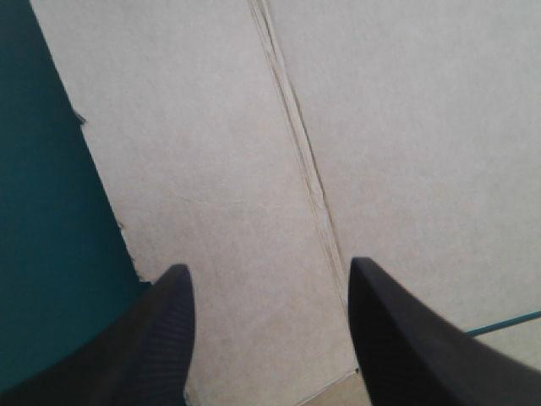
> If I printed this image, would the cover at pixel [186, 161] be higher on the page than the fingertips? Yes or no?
Yes.
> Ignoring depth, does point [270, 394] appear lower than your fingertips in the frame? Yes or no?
Yes.
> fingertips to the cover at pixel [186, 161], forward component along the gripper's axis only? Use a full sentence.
The remaining forward travel before the fingers are even with the cover at pixel [186, 161] is 11.2 cm.
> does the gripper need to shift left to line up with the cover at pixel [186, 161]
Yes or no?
yes
